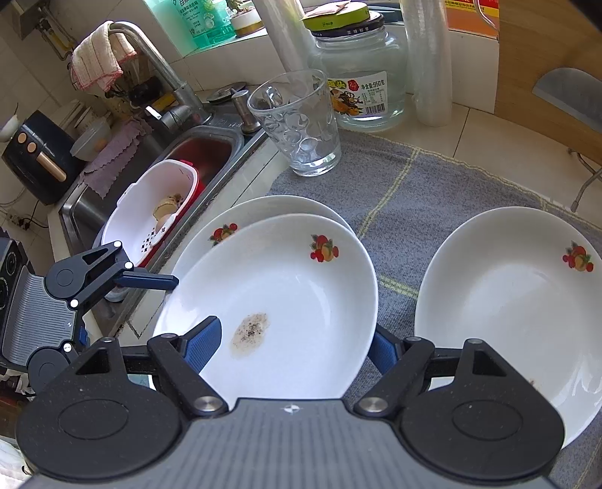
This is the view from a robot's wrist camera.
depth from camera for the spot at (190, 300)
Looks like 0.199 m.
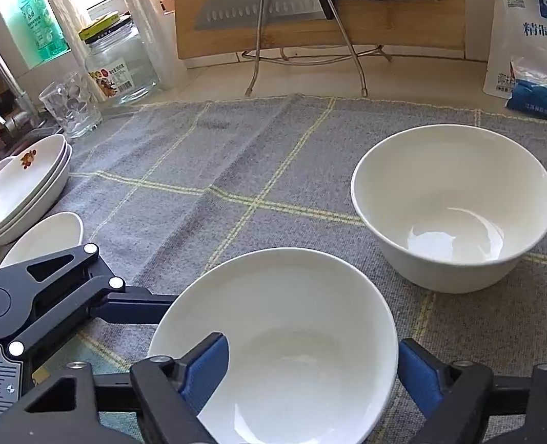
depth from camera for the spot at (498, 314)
Looks like 0.179 m.
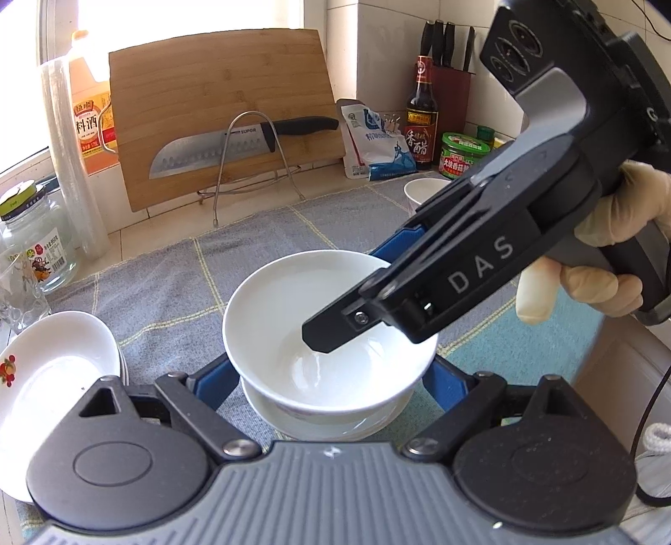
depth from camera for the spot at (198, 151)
Looks like 0.376 m.
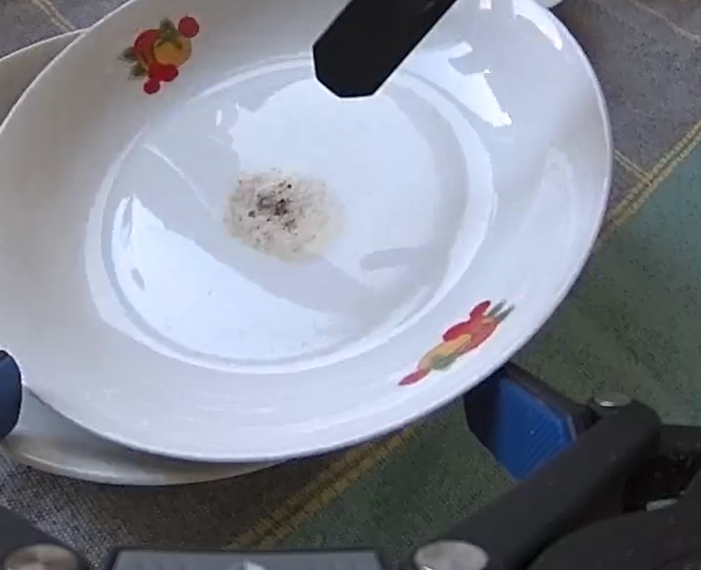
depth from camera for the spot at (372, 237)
Looks like 0.187 m.
